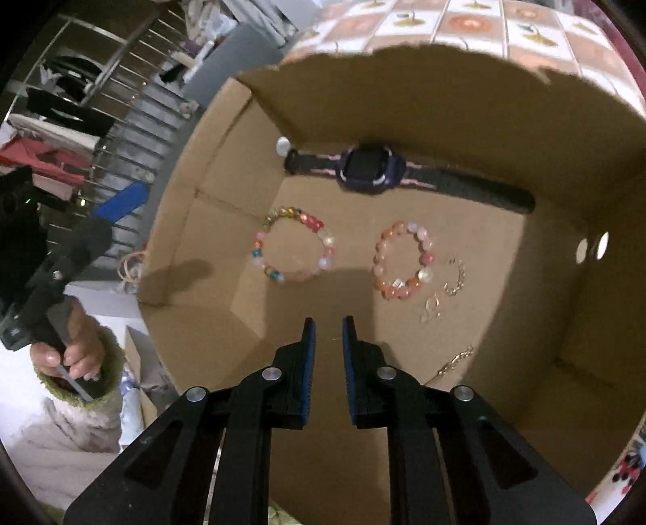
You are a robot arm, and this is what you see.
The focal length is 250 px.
### Of the point at (364, 228) and the point at (517, 406), which is a longer way from the camera?
point at (364, 228)

### If you measured straight from the point at (504, 234) to the point at (266, 56) with a ruler, what would you get in m? Leave out the unit.
1.640

### What's the depth of the point at (266, 56) in this frame in m? Leave out the unit.
1.072

